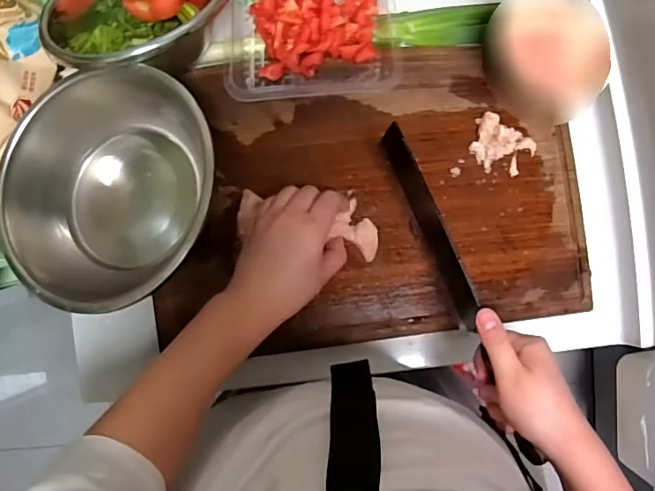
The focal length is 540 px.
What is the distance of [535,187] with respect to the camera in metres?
0.525

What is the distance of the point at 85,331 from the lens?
508 mm

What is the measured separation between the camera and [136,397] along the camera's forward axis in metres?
0.357

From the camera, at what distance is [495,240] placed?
1.691 ft

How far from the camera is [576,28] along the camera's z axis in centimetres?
51.7

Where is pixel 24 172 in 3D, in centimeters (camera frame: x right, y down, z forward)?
(-27.2, -7.5, 43.1)

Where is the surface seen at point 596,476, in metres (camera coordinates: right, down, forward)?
(0.193, 0.162, 0.330)

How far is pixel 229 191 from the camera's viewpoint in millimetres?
514

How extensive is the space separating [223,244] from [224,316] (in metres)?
0.120

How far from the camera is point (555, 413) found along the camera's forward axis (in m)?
0.356

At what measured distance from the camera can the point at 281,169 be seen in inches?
20.31

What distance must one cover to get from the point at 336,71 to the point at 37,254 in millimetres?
329

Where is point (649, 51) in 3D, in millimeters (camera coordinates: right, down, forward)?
(351, -236, 509)

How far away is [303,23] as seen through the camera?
50.8 cm

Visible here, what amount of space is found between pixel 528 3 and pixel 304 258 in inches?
15.21
